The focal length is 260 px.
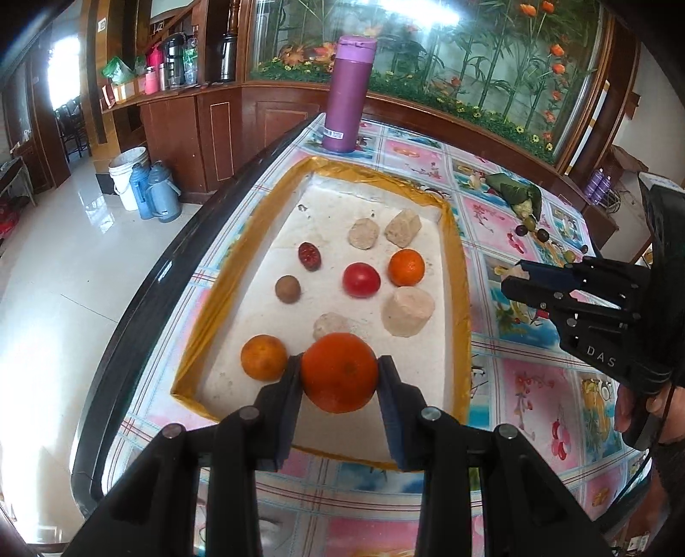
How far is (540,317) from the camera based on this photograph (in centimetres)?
26.1

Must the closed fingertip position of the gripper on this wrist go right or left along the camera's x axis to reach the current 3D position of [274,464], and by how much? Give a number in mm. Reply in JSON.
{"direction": "left", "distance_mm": 18}

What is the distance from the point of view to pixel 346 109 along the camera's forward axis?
1.165ft

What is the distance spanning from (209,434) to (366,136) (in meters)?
0.56

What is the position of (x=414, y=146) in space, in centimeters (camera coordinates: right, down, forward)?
(16.0, -31.4, 47.5)

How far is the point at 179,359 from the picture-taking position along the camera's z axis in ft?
0.57

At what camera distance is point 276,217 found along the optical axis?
0.25 metres

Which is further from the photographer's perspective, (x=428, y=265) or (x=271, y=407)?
(x=428, y=265)

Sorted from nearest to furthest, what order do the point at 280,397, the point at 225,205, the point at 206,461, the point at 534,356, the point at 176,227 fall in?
the point at 206,461 → the point at 280,397 → the point at 534,356 → the point at 225,205 → the point at 176,227

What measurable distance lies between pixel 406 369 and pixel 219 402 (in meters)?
0.14

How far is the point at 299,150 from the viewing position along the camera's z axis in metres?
0.39

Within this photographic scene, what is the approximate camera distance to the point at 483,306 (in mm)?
256

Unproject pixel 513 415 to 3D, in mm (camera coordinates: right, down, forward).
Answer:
(161, 110, 184)

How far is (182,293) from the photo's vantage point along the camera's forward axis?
0.21 m

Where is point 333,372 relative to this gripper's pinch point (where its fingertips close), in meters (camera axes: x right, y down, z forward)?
(-0.002, -0.004, -0.030)

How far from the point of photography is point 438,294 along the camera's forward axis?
25.0cm

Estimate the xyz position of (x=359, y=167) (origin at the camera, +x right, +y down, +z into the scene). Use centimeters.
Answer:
(2.6, -15.5, 29.2)

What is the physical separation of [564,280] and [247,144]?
152.8 centimetres

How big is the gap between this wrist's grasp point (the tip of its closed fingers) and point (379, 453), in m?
0.08

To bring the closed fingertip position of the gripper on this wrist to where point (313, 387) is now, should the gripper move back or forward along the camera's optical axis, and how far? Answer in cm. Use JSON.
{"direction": "back", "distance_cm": 2.8}

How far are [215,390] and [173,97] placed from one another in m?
1.45

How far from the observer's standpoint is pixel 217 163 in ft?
4.05

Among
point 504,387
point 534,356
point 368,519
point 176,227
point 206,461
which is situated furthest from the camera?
point 176,227

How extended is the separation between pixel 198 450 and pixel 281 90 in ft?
4.60

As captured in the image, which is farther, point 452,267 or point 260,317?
point 452,267

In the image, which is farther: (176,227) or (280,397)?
(176,227)

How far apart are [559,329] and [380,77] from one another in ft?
4.39
